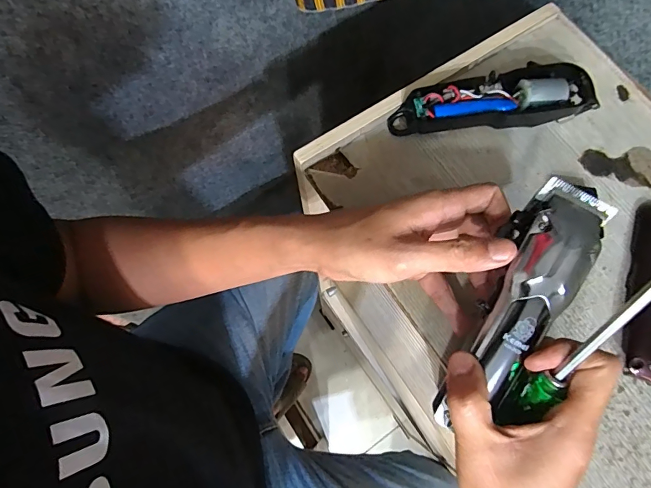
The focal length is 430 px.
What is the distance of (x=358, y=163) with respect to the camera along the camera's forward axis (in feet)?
1.221

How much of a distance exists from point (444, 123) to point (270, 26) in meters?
0.327

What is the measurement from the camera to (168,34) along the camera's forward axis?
0.484 meters

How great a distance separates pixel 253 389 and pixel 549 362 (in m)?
0.456

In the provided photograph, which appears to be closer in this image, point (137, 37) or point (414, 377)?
point (137, 37)

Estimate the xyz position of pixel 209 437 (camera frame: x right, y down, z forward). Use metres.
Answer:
(-0.110, 0.184, 0.410)

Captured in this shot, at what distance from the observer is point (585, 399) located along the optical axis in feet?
0.758

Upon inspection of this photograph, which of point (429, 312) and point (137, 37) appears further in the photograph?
point (137, 37)

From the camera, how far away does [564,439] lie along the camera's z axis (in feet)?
0.750

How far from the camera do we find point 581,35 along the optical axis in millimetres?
403

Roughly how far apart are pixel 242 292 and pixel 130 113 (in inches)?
11.41

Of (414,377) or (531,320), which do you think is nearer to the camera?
(531,320)

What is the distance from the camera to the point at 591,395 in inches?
9.08

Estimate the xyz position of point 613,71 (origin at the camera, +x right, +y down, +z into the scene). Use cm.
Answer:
(27.2, -16.3, 39.0)

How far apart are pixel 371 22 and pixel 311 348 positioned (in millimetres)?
847

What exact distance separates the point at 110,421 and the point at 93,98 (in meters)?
0.377

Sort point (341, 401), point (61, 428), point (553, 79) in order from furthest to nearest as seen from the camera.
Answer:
point (341, 401)
point (553, 79)
point (61, 428)

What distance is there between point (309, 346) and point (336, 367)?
9.5 cm

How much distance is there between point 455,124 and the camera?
36.0 cm

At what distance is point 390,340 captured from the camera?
59.1cm

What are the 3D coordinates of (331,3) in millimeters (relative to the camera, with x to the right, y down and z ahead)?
(6, -206, 364)

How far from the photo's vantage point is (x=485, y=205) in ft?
0.965

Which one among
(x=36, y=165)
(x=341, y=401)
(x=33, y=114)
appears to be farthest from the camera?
(x=341, y=401)
